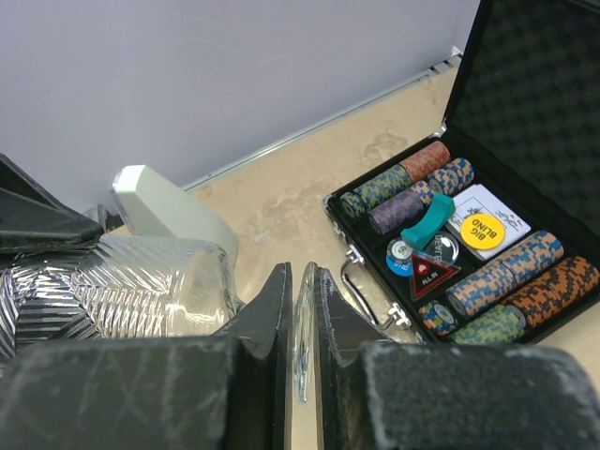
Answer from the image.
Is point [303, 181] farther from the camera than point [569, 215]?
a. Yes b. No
a

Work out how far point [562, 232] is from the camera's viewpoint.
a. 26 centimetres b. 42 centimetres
b

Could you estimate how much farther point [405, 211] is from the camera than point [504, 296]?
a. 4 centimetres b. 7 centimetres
b

